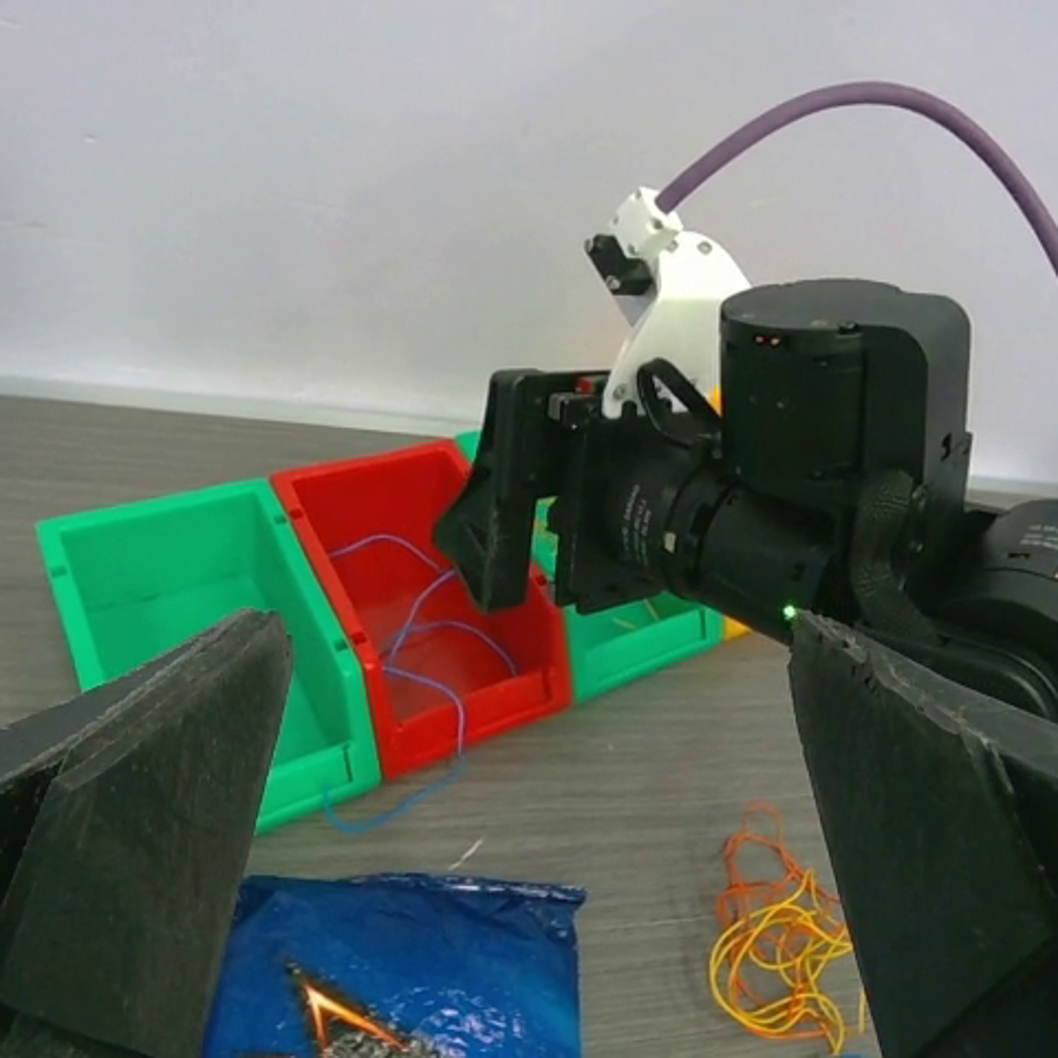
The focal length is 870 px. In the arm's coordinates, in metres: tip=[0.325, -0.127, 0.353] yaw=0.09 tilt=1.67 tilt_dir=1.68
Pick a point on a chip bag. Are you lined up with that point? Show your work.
Chip bag: pixel (386, 964)
Where the gripper would land, going straight down: below the picture
Error right in the picture ≈ 0.007 m
Error up in the picture ≈ 0.046 m
Picture right, in the arm's axes = (cos(yaw), sin(yaw)) = (cos(0.09), sin(0.09)) = (0.996, 0.090)
Picture up, in the arm's axes = (-sin(yaw), cos(yaw)) = (-0.090, 0.996)
Move = error right · picture right + error up · picture up = 0.007 · (0.996, 0.090) + 0.046 · (-0.090, 0.996) = (0.003, 0.046) m
Goal = tip + move = (0.325, -0.127) + (0.003, 0.046) = (0.328, -0.081) m
Length of the move = √(0.003² + 0.046²) = 0.046 m
Lined up (within 0.02 m)? 0.046 ≥ 0.02, so no
